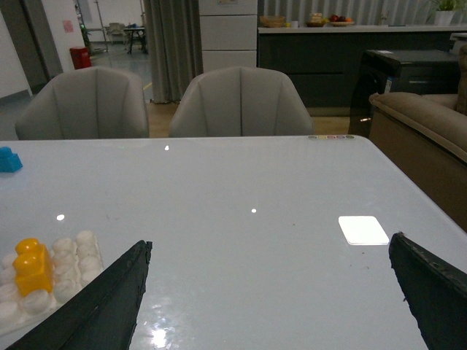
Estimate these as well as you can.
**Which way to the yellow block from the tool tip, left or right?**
left

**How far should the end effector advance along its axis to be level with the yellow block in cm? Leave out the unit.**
18.0

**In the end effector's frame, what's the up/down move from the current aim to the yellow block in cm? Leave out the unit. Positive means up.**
-20.3

